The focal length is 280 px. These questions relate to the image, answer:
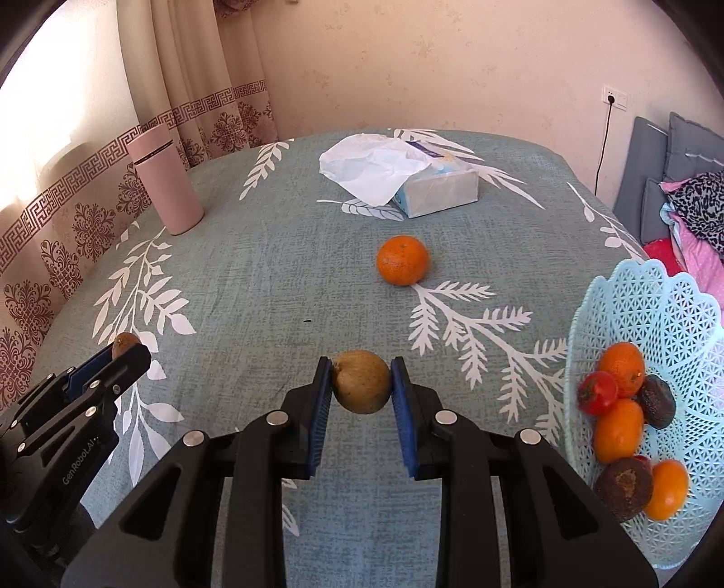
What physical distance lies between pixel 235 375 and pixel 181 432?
6.3 centimetres

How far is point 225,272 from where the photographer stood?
0.256 metres

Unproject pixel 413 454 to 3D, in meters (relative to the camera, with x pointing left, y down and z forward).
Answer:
(-0.015, 0.044, 0.067)

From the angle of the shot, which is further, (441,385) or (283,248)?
(283,248)

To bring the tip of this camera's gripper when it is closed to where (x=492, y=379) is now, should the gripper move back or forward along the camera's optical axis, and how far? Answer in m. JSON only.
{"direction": "forward", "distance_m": 0.028}

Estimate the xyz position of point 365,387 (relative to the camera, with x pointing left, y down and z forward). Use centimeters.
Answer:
(-0.3, 3.6, 10.7)

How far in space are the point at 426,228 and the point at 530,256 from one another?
0.342 ft

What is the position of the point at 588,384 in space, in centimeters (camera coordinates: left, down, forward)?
(-13.0, 5.0, 11.2)

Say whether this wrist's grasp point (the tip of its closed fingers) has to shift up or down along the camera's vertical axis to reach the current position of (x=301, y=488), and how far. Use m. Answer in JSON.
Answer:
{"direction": "down", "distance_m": 0.072}

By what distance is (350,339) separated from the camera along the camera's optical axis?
0.630 ft

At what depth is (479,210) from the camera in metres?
0.272

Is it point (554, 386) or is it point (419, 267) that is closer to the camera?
point (554, 386)

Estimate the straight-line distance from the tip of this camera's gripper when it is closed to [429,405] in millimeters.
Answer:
49

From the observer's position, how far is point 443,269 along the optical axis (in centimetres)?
22.4

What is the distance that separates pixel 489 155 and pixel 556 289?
26.7 cm

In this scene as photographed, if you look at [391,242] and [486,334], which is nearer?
[486,334]

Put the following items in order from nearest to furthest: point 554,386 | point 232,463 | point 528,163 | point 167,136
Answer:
point 232,463
point 554,386
point 167,136
point 528,163

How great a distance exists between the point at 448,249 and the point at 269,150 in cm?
37.6

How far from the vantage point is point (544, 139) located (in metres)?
0.865

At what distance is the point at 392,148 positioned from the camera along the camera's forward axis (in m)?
0.259

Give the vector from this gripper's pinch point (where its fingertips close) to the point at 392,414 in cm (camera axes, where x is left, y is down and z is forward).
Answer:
(-1.9, 3.3, 2.4)

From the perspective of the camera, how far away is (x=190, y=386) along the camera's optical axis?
0.178 meters

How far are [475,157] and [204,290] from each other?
401mm

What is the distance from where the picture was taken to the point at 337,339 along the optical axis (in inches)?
7.63

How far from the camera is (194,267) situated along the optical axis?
267 millimetres

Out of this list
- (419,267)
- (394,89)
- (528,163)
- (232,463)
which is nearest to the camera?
(232,463)

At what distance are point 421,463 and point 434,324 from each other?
134 millimetres
